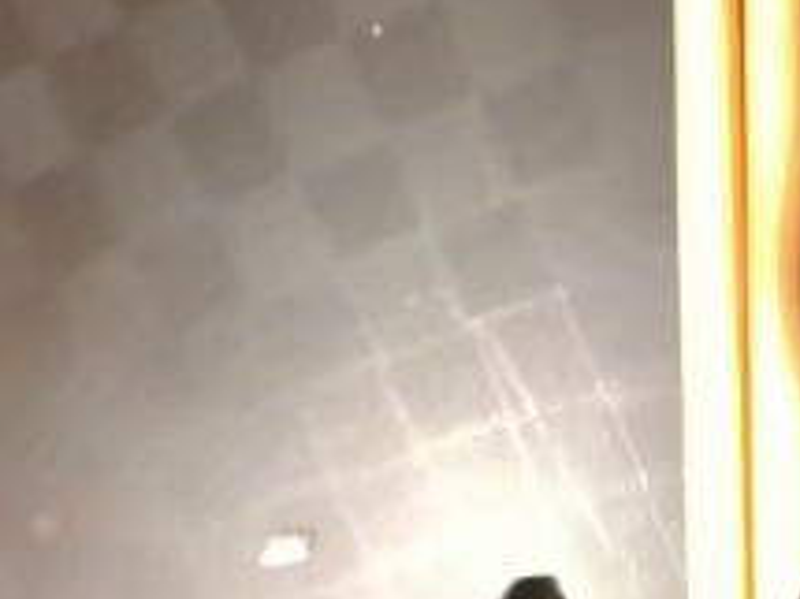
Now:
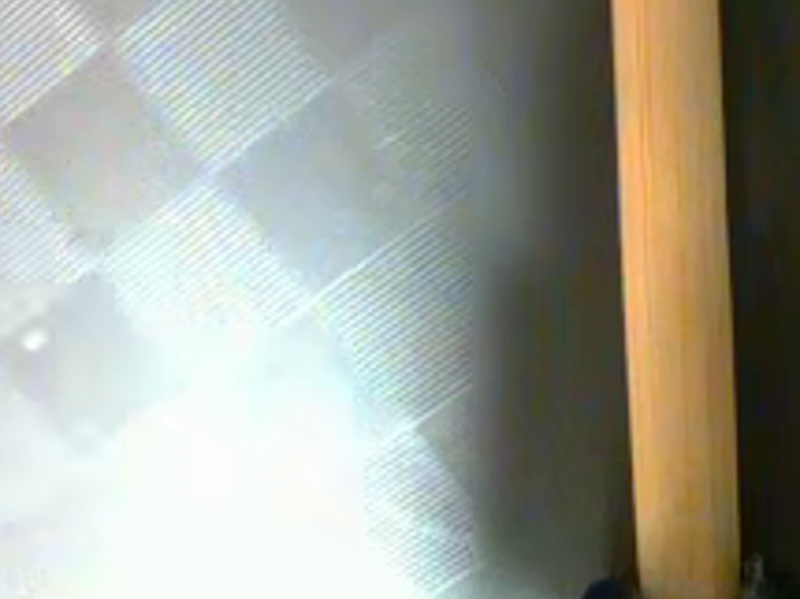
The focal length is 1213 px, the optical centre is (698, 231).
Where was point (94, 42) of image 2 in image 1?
out of view
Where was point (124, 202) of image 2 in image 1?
out of view
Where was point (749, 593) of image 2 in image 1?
on the gripper
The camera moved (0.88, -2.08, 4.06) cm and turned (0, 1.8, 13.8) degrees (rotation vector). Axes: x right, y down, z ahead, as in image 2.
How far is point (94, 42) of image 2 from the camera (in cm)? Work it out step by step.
Match in image 1: out of view, so can't triangulate
Depth ~ 9.4 cm
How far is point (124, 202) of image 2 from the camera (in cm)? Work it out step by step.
Match in image 1: out of view, so can't triangulate
Depth ~ 9.7 cm
